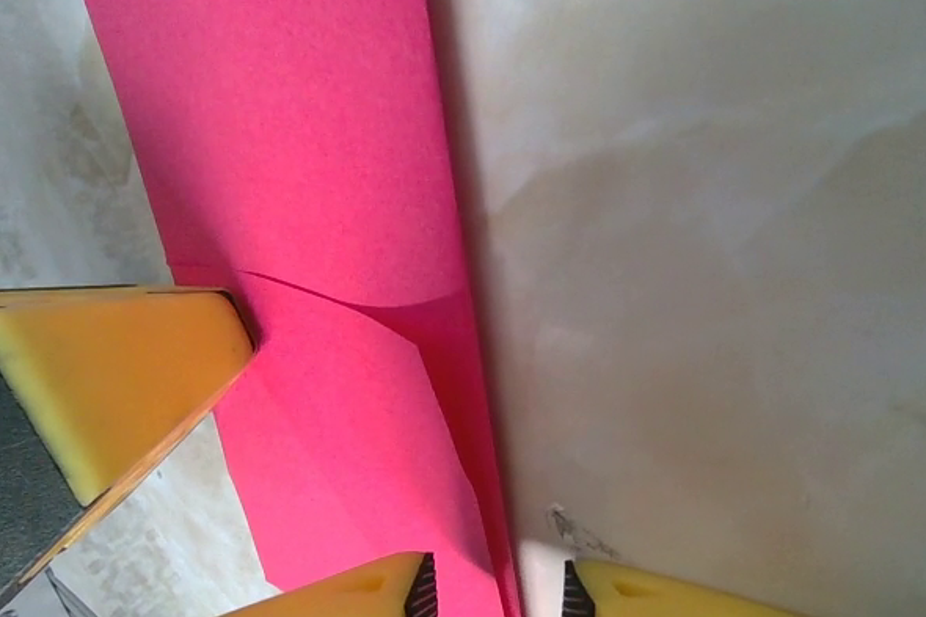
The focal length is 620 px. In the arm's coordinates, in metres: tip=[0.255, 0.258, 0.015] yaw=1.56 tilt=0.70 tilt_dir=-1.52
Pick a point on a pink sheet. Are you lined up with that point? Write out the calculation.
Pink sheet: pixel (277, 88)
Spot straight below the gripper: (526, 558)
Offset right in the picture ≈ -0.047 m
Offset up in the picture ≈ 0.066 m
Picture right, in the arm's axes = (cos(yaw), sin(yaw)) = (cos(1.56), sin(1.56)) = (0.011, 1.000)
Picture up, in the arm's axes = (-sin(yaw), cos(yaw)) = (-1.000, 0.011)
Move = offset right × picture right + offset up × picture up = -0.047 × (0.011, 1.000) + 0.066 × (-1.000, 0.011) = (-0.067, -0.046) m
Target = tip + move = (0.255, 0.258) + (-0.067, -0.046) = (0.188, 0.212) m
Length of the move = √((-0.067)² + (-0.046)²) = 0.081 m
Lined up (within 0.02 m)? 0.081 ≥ 0.02, so no
